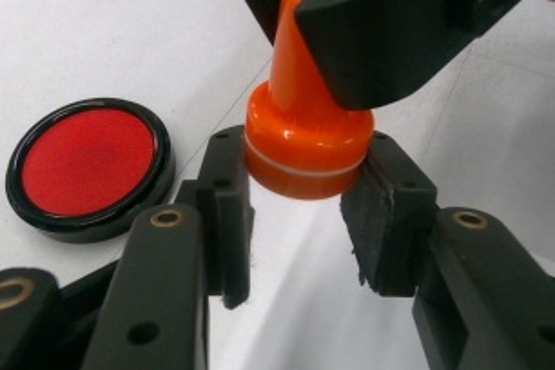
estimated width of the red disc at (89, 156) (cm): 5.4
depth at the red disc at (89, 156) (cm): 16.7
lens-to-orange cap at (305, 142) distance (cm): 7.6
